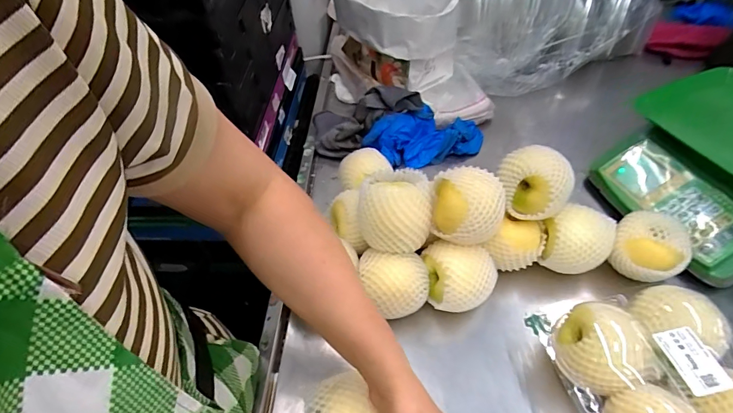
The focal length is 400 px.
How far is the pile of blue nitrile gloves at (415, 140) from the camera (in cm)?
68.9
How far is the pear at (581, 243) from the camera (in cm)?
52.5
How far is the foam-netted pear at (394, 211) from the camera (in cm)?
48.5
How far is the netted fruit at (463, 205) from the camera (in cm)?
47.7
